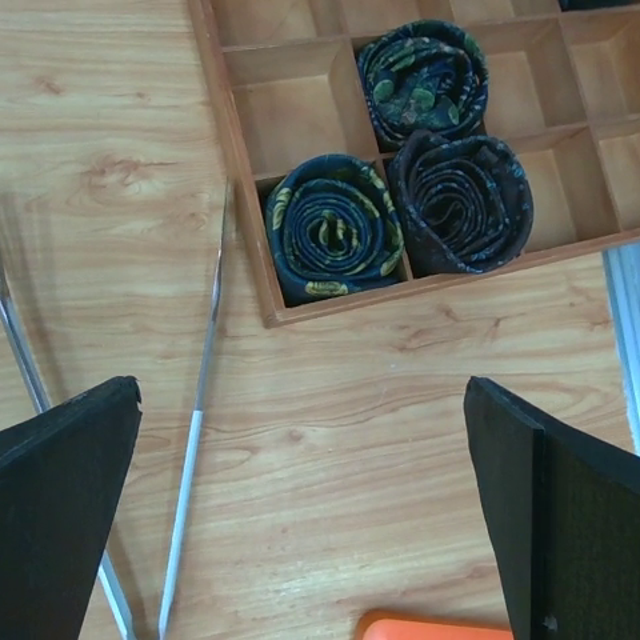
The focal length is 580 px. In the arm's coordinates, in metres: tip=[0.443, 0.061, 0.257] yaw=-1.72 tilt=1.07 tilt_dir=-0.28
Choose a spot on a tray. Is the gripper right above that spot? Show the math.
Tray: pixel (588, 116)
Spot straight below the gripper: (233, 413)
Error right in the picture ~ 0.242 m
Error up in the picture ~ 0.210 m
Picture right, in the arm's axes = (cos(yaw), sin(yaw)) = (cos(-1.72), sin(-1.72)) = (-0.149, -0.989)
Picture up, in the arm's axes = (-sin(yaw), cos(yaw)) = (0.989, -0.149)
Move = error right * picture right + error up * picture up = 0.242 * (-0.149, -0.989) + 0.210 * (0.989, -0.149) = (0.172, -0.271) m
New position = tip + move = (0.443, 0.061) + (0.172, -0.271) = (0.615, -0.210) m
Length of the move = sqrt(0.172**2 + (-0.271)**2) = 0.321 m
Lined up (within 0.02 m)? 0.321 >= 0.02, so no
